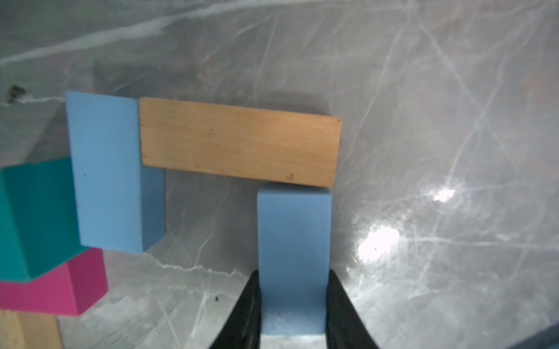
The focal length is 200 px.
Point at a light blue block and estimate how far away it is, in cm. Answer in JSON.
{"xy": [119, 187], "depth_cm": 7.8}
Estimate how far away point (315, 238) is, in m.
0.076
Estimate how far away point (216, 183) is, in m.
0.092
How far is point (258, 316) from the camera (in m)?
0.082
